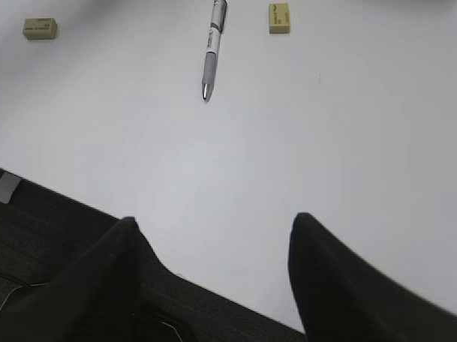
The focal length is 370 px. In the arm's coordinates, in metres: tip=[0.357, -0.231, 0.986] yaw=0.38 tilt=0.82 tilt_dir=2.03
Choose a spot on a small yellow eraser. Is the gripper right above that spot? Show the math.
Small yellow eraser: pixel (279, 13)
Spot straight below the gripper: (233, 288)
Error right in the picture ~ 0.060 m
Error up in the picture ~ 0.284 m
Picture right, in the arm's axes = (cos(yaw), sin(yaw)) = (cos(0.38), sin(0.38)) = (0.929, 0.371)
Picture up, in the arm's axes = (-sin(yaw), cos(yaw)) = (-0.371, 0.929)
Move = error right * picture right + error up * picture up = 0.060 * (0.929, 0.371) + 0.284 * (-0.371, 0.929) = (-0.050, 0.286) m
Goal = tip + move = (0.357, -0.231) + (-0.050, 0.286) = (0.307, 0.055) m
Distance to move = sqrt((-0.050)**2 + 0.286**2) = 0.290 m
Lined up (within 0.02 m)? 0.290 >= 0.02, so no
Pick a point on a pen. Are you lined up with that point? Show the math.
Pen: pixel (219, 13)
Spot straight below the gripper: (233, 288)
Error right in the picture ~ -0.006 m
Error up in the picture ~ 0.291 m
Picture right, in the arm's axes = (cos(yaw), sin(yaw)) = (cos(0.38), sin(0.38)) = (0.929, 0.371)
Picture up, in the arm's axes = (-sin(yaw), cos(yaw)) = (-0.371, 0.929)
Move = error right * picture right + error up * picture up = -0.006 * (0.929, 0.371) + 0.291 * (-0.371, 0.929) = (-0.114, 0.268) m
Goal = tip + move = (0.357, -0.231) + (-0.114, 0.268) = (0.243, 0.037) m
Distance to move = sqrt((-0.114)**2 + 0.268**2) = 0.291 m
Lined up (within 0.02 m)? 0.291 >= 0.02, so no
